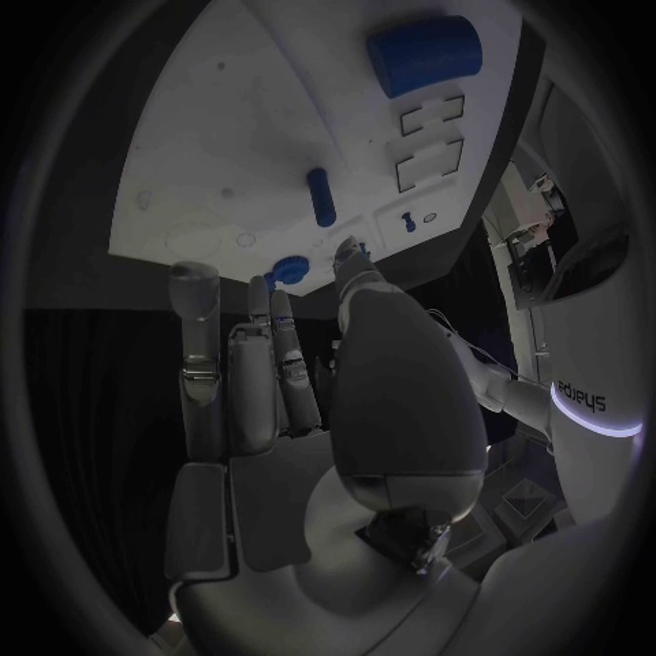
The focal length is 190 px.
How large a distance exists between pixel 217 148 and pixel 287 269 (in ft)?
0.631

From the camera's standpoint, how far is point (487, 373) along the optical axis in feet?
1.350

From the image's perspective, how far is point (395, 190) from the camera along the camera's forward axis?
182 mm

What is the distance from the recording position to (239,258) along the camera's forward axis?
23.0 cm

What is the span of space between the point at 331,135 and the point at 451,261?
1.884 ft

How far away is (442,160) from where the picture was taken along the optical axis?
0.400 ft

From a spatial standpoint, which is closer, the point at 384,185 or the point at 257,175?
the point at 257,175

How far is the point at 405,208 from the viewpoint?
20.6cm

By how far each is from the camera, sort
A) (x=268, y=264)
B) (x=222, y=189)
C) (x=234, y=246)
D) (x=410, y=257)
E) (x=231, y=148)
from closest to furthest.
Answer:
1. (x=231, y=148)
2. (x=222, y=189)
3. (x=234, y=246)
4. (x=268, y=264)
5. (x=410, y=257)

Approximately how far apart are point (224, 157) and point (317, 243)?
0.562ft

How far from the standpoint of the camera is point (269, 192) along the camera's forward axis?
135mm

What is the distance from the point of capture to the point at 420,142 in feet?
0.359

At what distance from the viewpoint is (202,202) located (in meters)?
0.117

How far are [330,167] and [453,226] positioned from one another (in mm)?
294

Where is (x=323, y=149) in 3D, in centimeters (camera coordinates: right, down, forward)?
(0.0, -10.4, 11.1)

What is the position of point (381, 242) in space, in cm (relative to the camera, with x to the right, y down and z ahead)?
(9.8, -11.4, 28.8)

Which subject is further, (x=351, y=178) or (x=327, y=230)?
(x=327, y=230)

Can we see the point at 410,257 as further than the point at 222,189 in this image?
Yes

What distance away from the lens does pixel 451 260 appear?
49.0 centimetres

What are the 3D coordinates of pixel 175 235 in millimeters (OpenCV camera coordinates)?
(-153, -76, 145)

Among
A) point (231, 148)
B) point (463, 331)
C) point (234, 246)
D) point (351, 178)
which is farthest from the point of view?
point (463, 331)

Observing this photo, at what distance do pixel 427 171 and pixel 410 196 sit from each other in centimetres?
5.7

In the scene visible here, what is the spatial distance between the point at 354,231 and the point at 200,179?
0.642ft
